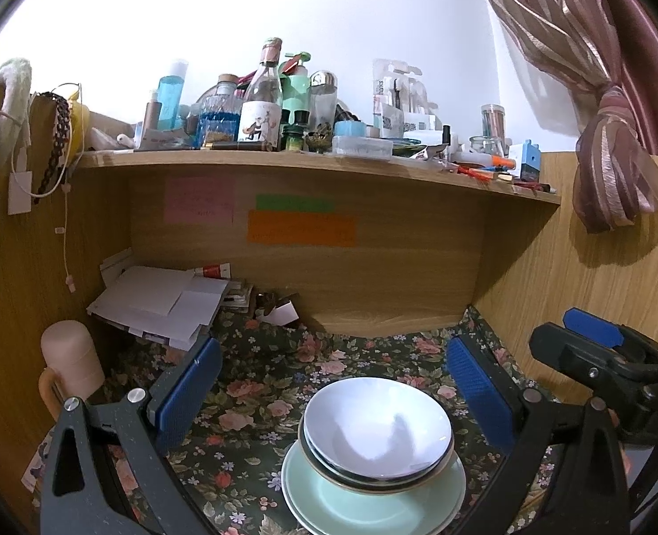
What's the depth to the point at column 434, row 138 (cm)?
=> 36.7 cm
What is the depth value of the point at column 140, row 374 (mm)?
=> 343 mm
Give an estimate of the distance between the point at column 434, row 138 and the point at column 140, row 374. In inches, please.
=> 23.8 in
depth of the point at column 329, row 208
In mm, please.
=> 506 mm
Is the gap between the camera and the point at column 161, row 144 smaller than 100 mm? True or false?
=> false
